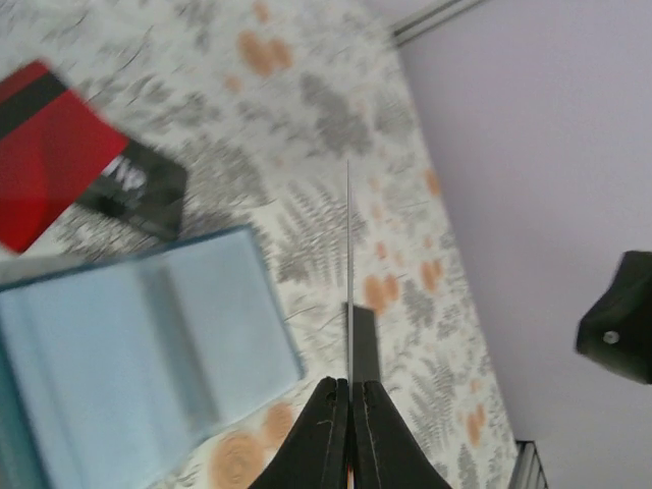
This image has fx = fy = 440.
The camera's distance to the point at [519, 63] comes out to 65.5 centimetres.
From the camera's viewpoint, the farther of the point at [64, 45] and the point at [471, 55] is the point at [471, 55].
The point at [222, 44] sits 33.3 centimetres from the camera.
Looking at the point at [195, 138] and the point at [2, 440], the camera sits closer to the point at [2, 440].
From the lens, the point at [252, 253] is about 26.4 centimetres away.
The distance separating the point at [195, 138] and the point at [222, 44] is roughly 9.6 centimetres.
